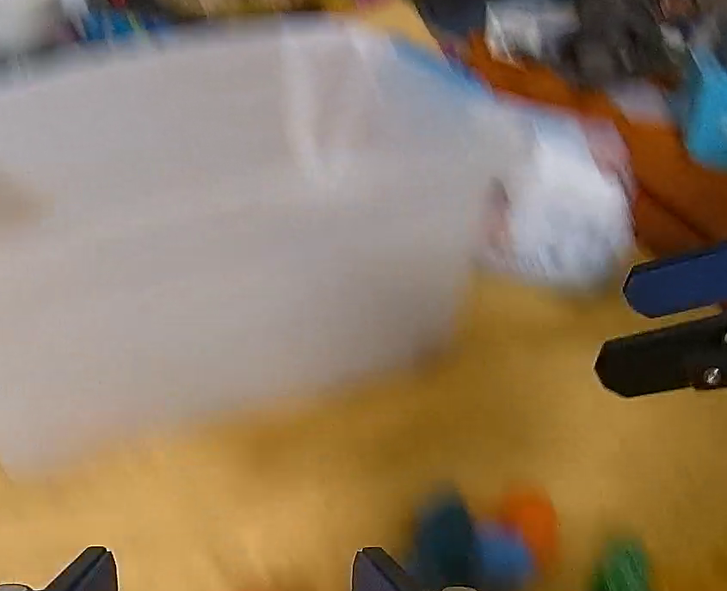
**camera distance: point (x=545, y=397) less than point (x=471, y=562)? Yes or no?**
no

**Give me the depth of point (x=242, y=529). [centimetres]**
approx. 25.3 centimetres

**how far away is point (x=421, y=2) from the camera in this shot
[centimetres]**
approx. 72.6 centimetres

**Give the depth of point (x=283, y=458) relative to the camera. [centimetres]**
approx. 28.5 centimetres

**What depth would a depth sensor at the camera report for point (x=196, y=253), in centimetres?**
approx. 22.3 centimetres

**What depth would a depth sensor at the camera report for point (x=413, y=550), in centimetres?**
approx. 25.0 centimetres

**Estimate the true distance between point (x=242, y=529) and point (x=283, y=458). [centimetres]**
approx. 4.2 centimetres

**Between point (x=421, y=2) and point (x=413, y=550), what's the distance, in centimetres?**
approx. 66.6 centimetres

